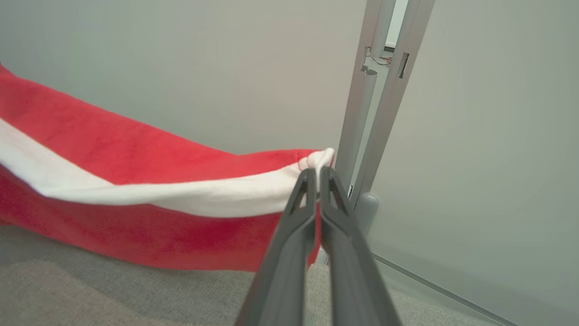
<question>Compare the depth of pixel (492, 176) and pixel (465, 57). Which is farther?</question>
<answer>Pixel (492, 176)</answer>
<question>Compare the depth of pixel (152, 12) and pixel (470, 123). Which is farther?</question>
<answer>Pixel (152, 12)</answer>
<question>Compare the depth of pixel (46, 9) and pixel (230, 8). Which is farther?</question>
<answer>Pixel (46, 9)</answer>
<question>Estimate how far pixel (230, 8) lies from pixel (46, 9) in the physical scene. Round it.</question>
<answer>~0.42 m</answer>
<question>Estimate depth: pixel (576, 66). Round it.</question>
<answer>~0.28 m</answer>
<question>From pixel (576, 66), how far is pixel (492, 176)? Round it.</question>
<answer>~0.18 m</answer>
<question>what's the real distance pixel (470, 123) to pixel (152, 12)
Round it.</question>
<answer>~0.53 m</answer>
